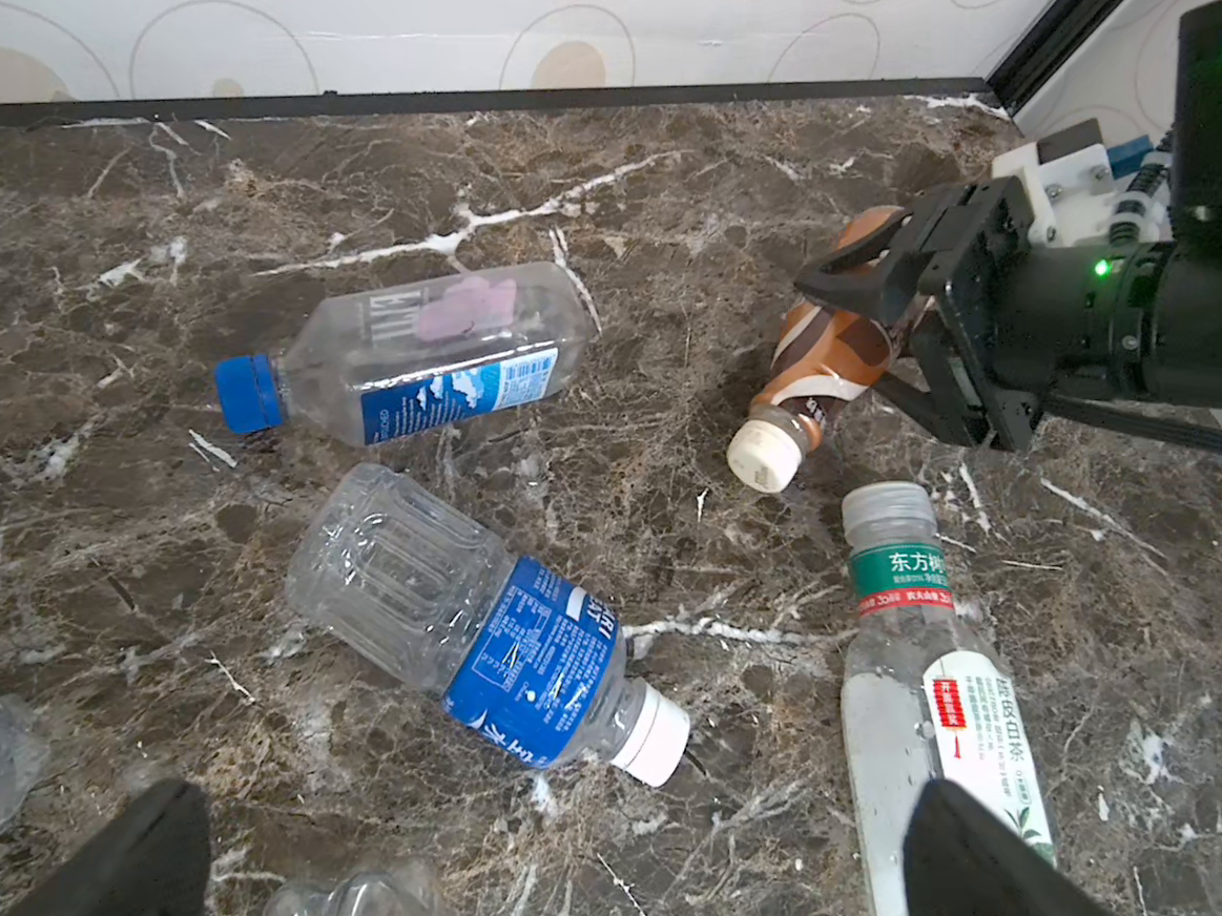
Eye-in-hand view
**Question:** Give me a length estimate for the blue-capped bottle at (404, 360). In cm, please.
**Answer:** It's 16.5 centimeters long.

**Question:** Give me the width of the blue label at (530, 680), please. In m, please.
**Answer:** Best guess: 0.046 meters.

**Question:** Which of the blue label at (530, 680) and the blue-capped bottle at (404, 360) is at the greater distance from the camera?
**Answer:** the blue-capped bottle

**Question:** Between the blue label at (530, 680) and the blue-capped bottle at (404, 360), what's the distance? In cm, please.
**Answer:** I get 13.3 centimeters.

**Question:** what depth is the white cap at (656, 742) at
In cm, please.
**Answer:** Roughly 26.5 centimeters from the viewpoint.

